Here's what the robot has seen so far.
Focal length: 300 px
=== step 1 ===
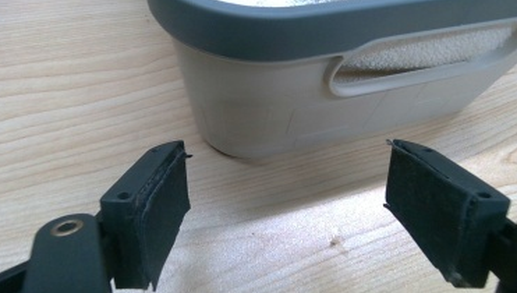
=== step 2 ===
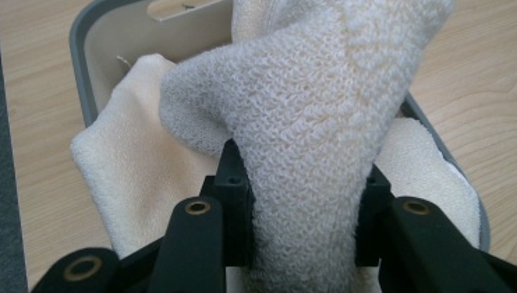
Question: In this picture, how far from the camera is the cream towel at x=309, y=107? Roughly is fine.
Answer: It's about 0.08 m away.

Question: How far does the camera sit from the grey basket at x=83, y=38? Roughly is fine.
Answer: It's roughly 0.22 m from the lens.

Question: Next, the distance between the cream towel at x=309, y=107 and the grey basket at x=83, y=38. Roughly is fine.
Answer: Estimated: 0.21 m.

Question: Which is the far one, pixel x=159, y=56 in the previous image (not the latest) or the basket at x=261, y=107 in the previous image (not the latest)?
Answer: pixel x=159, y=56 in the previous image (not the latest)

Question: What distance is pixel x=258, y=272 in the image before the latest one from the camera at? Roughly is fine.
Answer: 0.13 m, roughly.

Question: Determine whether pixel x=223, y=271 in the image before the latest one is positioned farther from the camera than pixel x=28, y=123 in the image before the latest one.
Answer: No

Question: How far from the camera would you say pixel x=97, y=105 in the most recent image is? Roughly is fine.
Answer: Roughly 0.21 m from the viewpoint.

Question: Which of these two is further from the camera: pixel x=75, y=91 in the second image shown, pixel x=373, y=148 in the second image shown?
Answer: The farther one is pixel x=75, y=91 in the second image shown.

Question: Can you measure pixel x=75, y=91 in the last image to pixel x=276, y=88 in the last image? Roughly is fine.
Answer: Looks like 0.30 m.

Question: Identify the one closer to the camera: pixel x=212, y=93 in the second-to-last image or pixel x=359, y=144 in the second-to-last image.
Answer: I'd say pixel x=212, y=93 in the second-to-last image.

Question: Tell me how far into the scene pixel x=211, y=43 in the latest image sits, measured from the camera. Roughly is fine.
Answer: 0.30 m or so.

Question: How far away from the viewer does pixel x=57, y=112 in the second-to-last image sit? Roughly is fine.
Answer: The camera is 0.16 m from pixel x=57, y=112 in the second-to-last image.

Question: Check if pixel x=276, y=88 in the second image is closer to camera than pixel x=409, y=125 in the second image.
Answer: Yes

